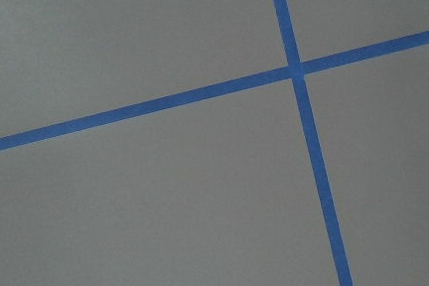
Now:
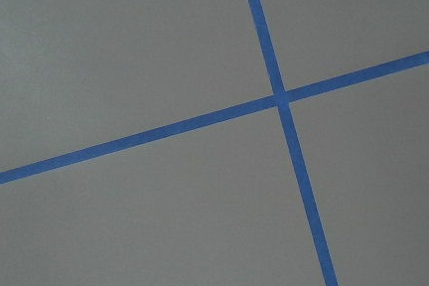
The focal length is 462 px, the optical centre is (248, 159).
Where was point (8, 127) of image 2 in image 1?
[2, 91]
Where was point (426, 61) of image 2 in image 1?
out of view
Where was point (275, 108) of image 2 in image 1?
[289, 80]
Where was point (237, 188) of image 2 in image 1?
[246, 164]
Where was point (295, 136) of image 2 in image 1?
[309, 111]
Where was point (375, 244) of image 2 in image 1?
[389, 227]
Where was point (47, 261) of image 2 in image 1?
[41, 235]
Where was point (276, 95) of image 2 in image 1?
[291, 66]
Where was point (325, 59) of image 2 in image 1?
[344, 29]
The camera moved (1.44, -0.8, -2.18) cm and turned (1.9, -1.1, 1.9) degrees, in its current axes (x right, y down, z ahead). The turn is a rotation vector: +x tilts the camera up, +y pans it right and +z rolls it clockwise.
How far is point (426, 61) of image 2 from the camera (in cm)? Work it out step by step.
In image 1: out of view, so can't triangulate
Estimated depth ~ 37.1 cm
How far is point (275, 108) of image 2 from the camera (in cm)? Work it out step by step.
In image 1: (289, 80)
Lens distortion: small
Corrected for the turn = (289, 80) rotated by (-1.9, 1.1, -1.9) degrees = (295, 94)
Shift in x = 295 - 275 = 20 px
Pixels from centre = 295 - 248 = 47 px
Depth = (focal length * move right - pixels from centre * move ahead) / shift = (462 * 1.44 - 47 * (-2.18)) / 20 = (665.28 - (-102.46)) / 20 = 767.74 / 20 = 38.4 cm
